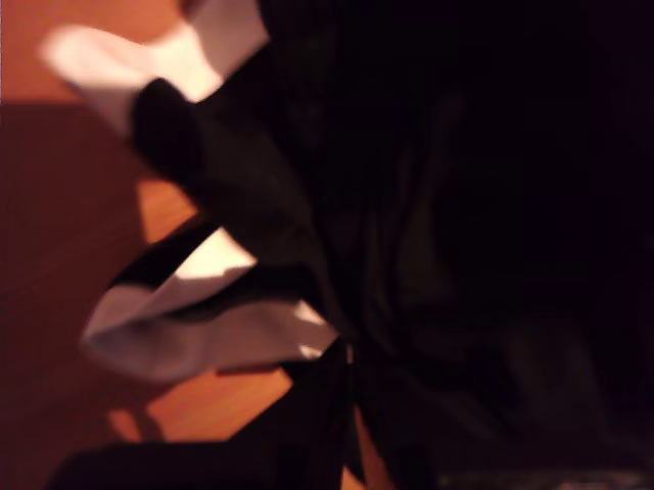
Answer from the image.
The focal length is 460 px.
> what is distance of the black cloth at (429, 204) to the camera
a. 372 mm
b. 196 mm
b.
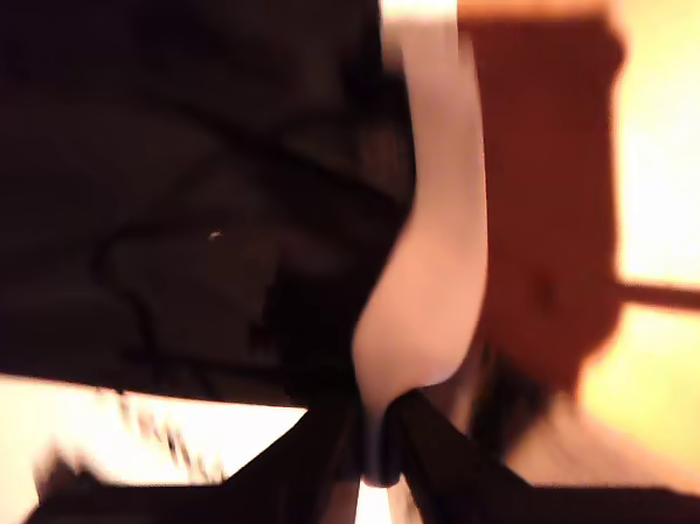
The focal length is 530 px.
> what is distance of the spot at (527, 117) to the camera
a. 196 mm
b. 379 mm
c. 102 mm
a.
